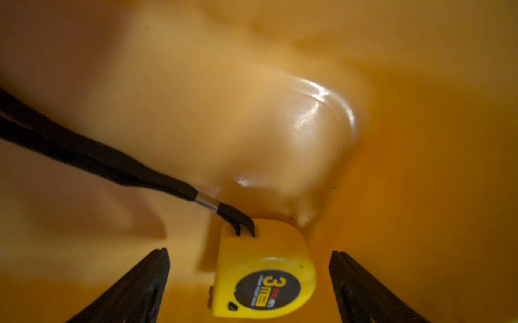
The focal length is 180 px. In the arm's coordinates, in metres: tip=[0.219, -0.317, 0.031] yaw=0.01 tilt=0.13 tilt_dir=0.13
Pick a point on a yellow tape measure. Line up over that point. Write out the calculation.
Yellow tape measure: pixel (265, 280)
Spot straight below the gripper: (252, 261)
Offset right in the image ≈ 0.005 m
Offset up in the image ≈ -0.004 m
Image right, in the arm's axes = (cos(yaw), sin(yaw)) = (cos(0.01), sin(0.01)) = (1.000, 0.010)
Image up, in the arm's axes = (-sin(yaw), cos(yaw)) = (-0.010, 1.000)
Move = offset right × image right + offset up × image up = 0.005 × (1.000, 0.010) + (-0.004) × (-0.010, 1.000) = (0.005, -0.004) m
Target = tip + move = (0.219, -0.317) + (0.005, -0.004) = (0.224, -0.321) m
Length of the move = √(0.005² + (-0.004)²) = 0.006 m
Lined up before moving (within 0.02 m)? 0.006 < 0.02, so yes
